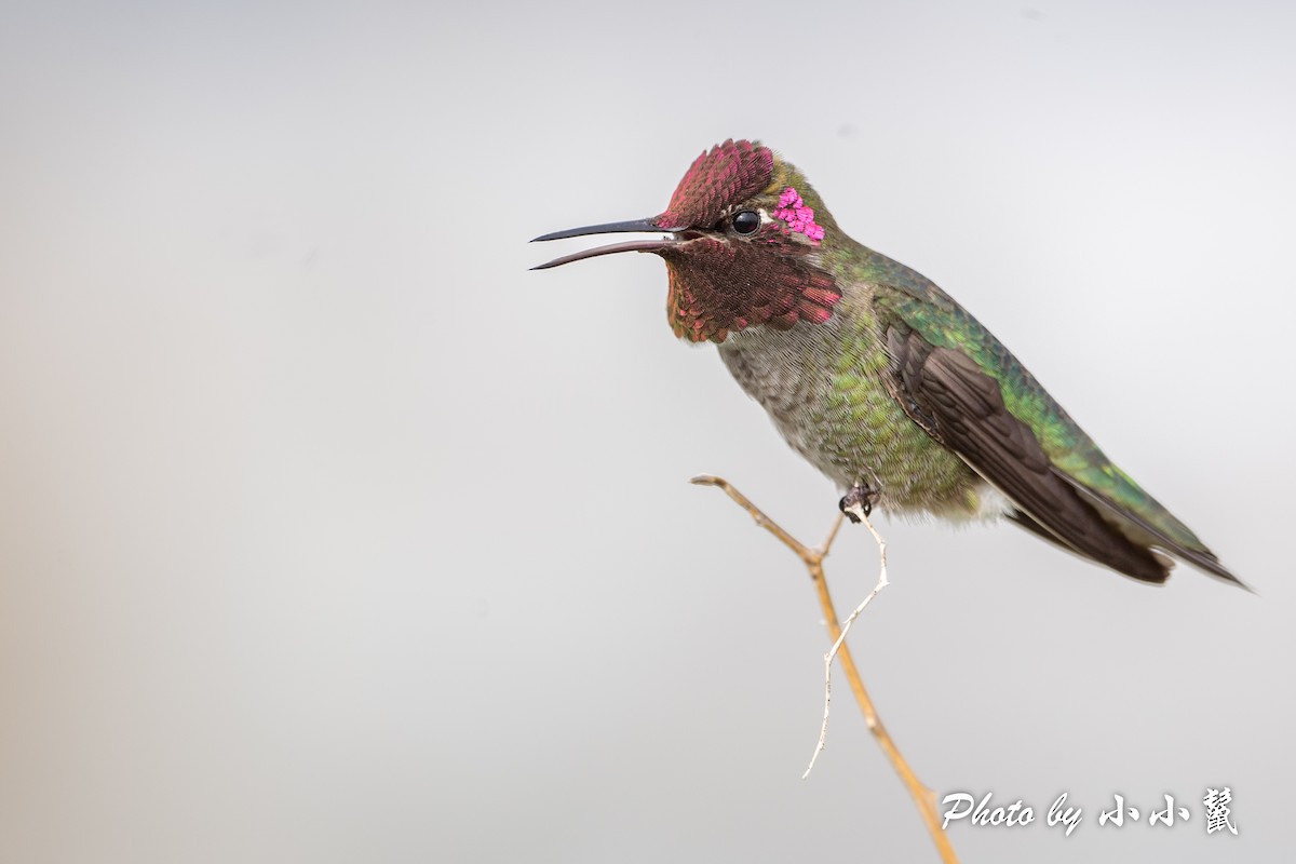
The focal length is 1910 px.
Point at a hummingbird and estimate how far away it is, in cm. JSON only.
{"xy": [886, 368], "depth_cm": 24.1}
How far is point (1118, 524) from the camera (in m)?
0.244
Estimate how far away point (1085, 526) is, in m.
0.241
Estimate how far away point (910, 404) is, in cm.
24.1
